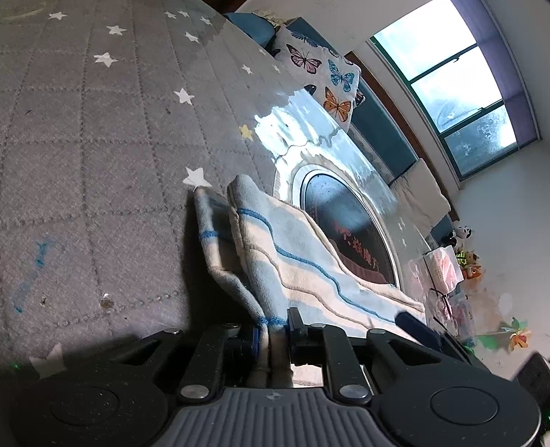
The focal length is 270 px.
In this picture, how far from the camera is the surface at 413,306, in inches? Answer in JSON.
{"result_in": 14.3}
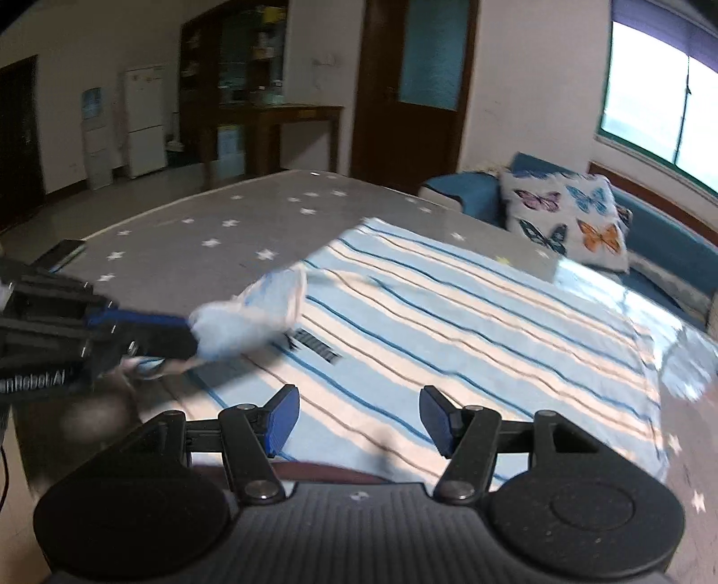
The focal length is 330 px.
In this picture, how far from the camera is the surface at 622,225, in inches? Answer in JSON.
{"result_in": 46.8}
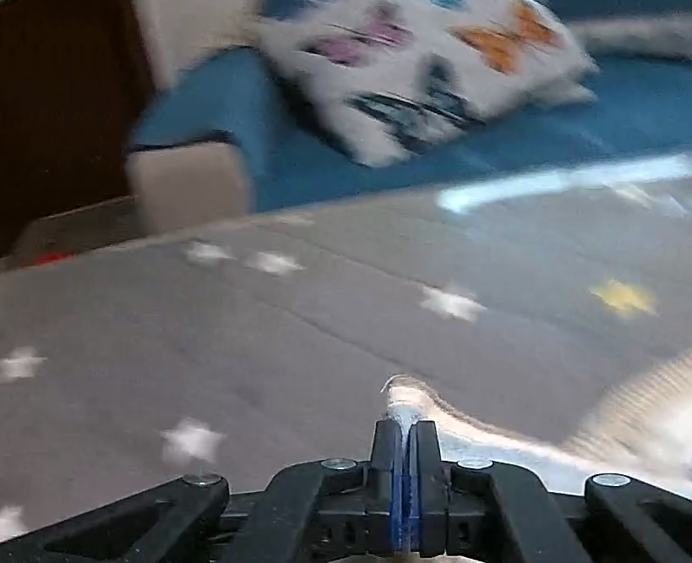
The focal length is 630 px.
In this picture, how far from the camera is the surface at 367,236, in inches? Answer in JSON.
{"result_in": 13.8}
